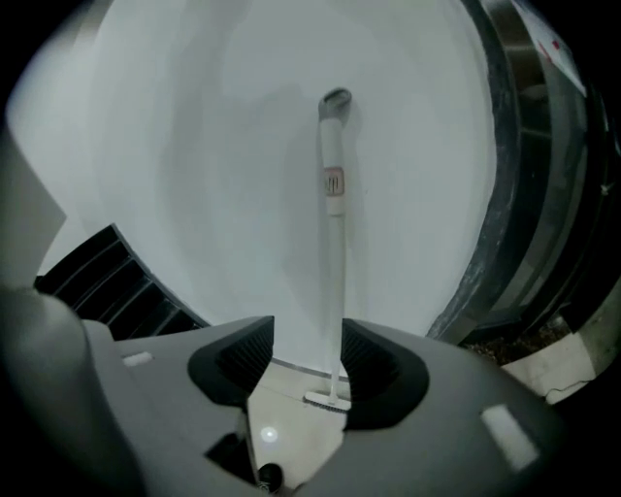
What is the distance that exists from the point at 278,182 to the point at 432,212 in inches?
7.38

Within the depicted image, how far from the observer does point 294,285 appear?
240 millimetres

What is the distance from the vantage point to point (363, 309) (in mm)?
220

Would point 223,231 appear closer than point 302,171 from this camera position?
No

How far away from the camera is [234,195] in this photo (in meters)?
0.201

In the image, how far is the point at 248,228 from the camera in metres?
0.219

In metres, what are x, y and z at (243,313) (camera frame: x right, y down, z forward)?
(-0.186, 0.177, 0.353)

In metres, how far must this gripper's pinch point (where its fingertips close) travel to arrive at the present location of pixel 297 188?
0.140

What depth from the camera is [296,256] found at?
8.41 inches

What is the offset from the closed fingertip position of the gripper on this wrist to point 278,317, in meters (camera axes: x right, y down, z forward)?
(-0.066, 0.103, 0.195)

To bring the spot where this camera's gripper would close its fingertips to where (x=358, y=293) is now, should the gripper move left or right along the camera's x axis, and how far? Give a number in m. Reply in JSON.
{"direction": "right", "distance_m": 0.077}

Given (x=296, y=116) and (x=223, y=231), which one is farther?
(x=223, y=231)

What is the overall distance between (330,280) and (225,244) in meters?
0.203

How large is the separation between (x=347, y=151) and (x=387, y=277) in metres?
0.165

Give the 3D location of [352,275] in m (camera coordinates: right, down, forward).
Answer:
(0.057, 0.039, 0.200)

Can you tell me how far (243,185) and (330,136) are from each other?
13.5cm

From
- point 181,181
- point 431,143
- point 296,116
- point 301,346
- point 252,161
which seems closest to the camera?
point 431,143

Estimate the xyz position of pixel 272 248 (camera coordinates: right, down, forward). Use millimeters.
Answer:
(-61, 1, 219)

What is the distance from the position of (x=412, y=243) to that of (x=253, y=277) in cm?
26.4

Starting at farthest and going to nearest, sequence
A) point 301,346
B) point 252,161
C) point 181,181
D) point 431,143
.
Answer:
point 301,346 > point 181,181 > point 252,161 > point 431,143

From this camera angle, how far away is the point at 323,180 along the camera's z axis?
157 millimetres

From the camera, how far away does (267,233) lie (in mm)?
211

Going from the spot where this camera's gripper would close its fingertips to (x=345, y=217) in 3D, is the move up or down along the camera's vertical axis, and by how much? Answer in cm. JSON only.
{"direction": "up", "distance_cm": 8.8}

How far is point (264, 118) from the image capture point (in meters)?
0.138

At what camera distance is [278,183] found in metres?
0.174

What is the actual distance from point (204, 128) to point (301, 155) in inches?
6.83

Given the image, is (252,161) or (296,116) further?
(252,161)
